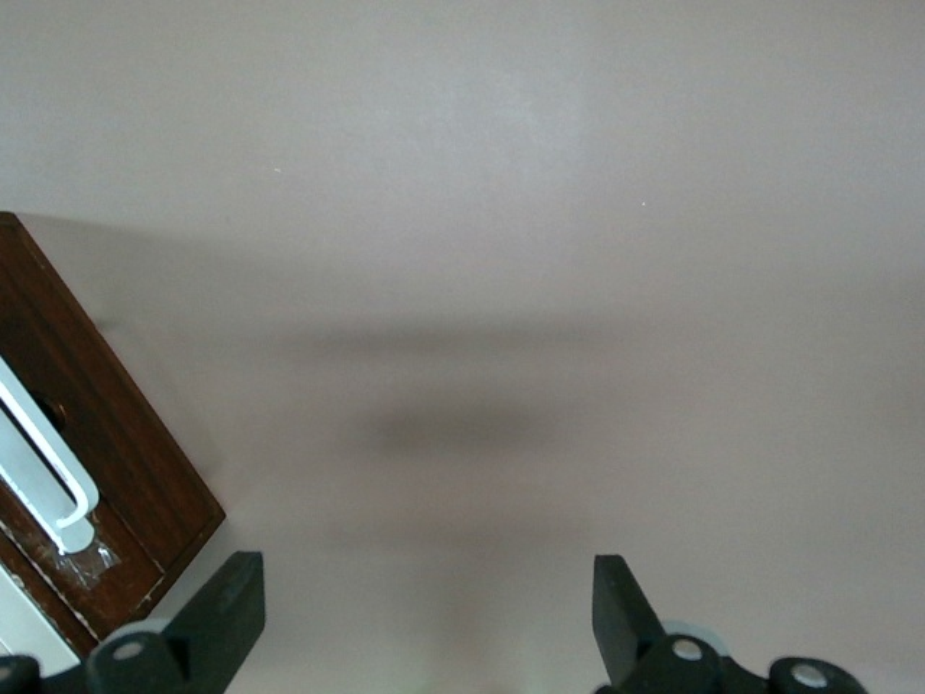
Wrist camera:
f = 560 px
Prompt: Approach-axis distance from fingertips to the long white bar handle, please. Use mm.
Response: I'd say 225 mm.

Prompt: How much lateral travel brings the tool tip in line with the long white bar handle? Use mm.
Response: 278 mm left, more or less.

